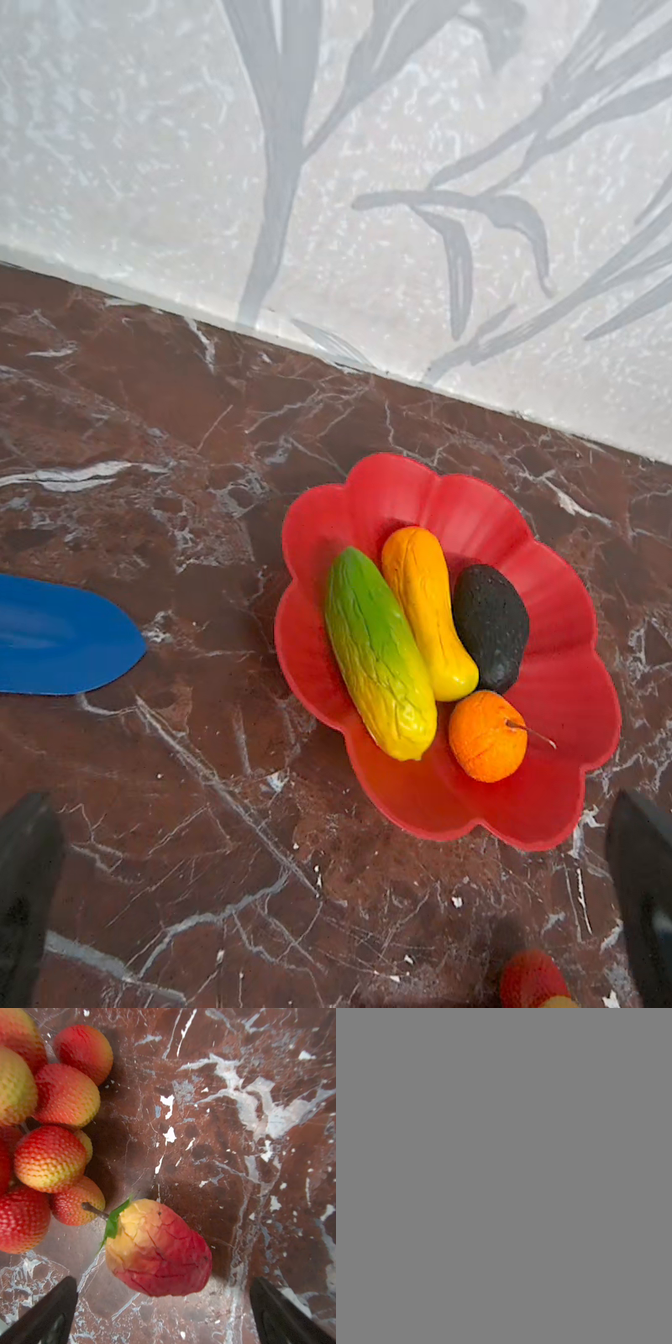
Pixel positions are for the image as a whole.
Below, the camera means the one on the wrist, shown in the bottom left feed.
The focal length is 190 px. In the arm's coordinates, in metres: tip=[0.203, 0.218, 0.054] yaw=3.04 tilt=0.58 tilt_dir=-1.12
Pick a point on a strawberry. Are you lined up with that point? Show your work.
Strawberry: at (159, 1249)
Spot straight below the gripper: (164, 1277)
Gap right in the image ≈ -0.002 m
Gap up in the image ≈ 0.015 m
Image right, in the arm's axes = (cos(yaw), sin(yaw)) = (cos(3.04), sin(3.04)) = (-0.995, 0.101)
Image up, in the arm's axes = (-sin(yaw), cos(yaw)) = (-0.101, -0.995)
Move = gap right × image right + gap up × image up = -0.002 × (-0.995, 0.101) + 0.015 × (-0.101, -0.995) = (0.000, -0.015) m
New position = tip + move = (0.203, 0.218) + (0.000, -0.015) = (0.203, 0.203) m
Distance to move = √(0.000² + (-0.015)²) = 0.015 m
Lined up (within 0.02 m)? 0.015 < 0.02, so yes
